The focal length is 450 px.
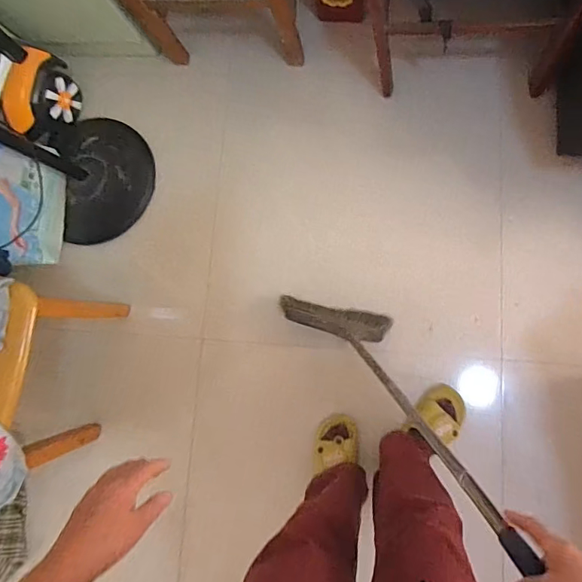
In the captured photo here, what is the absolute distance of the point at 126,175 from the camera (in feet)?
4.173

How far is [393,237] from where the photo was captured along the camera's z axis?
120.4 cm

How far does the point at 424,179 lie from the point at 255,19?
0.666 meters

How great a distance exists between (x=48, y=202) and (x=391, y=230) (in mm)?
917

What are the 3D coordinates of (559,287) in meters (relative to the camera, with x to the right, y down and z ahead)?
(0.683, -0.013, 1.087)

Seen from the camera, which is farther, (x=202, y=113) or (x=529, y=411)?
(x=202, y=113)

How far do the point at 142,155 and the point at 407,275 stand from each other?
2.694 ft

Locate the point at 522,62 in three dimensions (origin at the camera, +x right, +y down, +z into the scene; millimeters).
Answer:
(579, -574, 1021)

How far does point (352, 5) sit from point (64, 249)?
3.410 ft

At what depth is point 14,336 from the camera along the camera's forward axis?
904 mm

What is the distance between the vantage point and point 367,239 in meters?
1.227

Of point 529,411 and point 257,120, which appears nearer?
point 529,411

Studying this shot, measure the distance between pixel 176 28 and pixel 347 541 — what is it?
1.304 m

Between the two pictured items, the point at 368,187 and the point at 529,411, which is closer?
the point at 529,411

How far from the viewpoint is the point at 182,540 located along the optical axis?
119.5 cm

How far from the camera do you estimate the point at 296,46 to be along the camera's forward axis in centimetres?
117.3

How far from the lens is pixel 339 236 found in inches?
48.97

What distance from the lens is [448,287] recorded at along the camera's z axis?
1144 millimetres

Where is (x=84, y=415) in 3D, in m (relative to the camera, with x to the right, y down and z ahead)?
(-0.540, 0.319, 1.276)

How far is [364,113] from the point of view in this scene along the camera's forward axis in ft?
3.968

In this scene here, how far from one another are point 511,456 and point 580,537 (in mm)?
222
